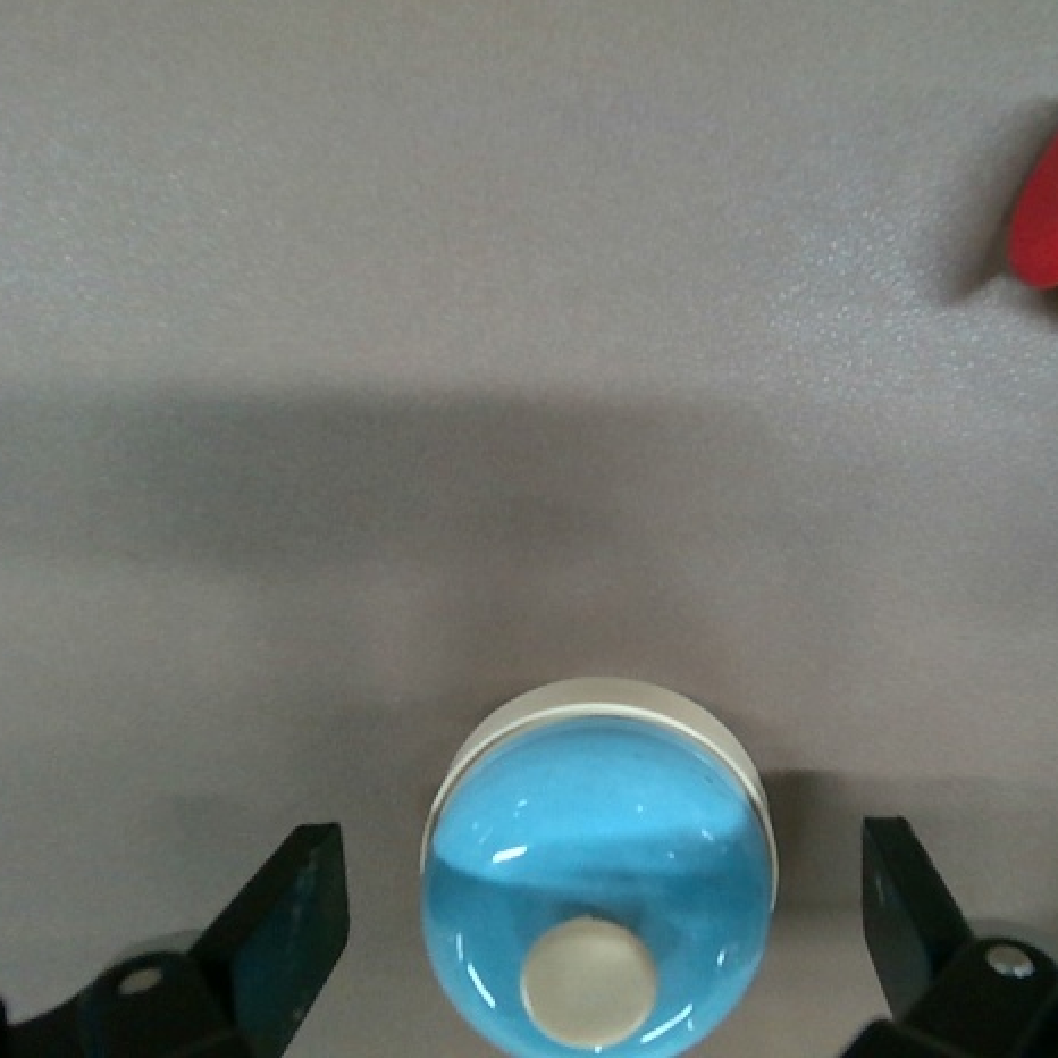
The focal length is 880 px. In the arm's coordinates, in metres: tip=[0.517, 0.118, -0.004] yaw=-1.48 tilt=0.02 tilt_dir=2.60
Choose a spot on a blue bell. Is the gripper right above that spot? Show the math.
Blue bell: pixel (600, 891)
Spot straight below the gripper: (603, 836)
Gap right in the picture ≈ 0.002 m
Gap up in the picture ≈ 0.008 m (as if seen from straight overhead; perspective puts the point's pixel below the landing spot)
Picture right, in the arm's axes = (cos(yaw), sin(yaw)) = (cos(-1.48), sin(-1.48)) = (0.091, -0.996)
Picture up, in the arm's axes = (-sin(yaw), cos(yaw)) = (0.996, 0.091)
Move = gap right × picture right + gap up × picture up = 0.002 × (0.091, -0.996) + 0.008 × (0.996, 0.091) = (0.008, -0.001) m
New position = tip + move = (0.517, 0.118) + (0.008, -0.001) = (0.525, 0.117) m
Length of the move = √(0.008² + (-0.001)²) = 0.008 m
Lined up (within 0.02 m)? 0.008 < 0.02, so yes
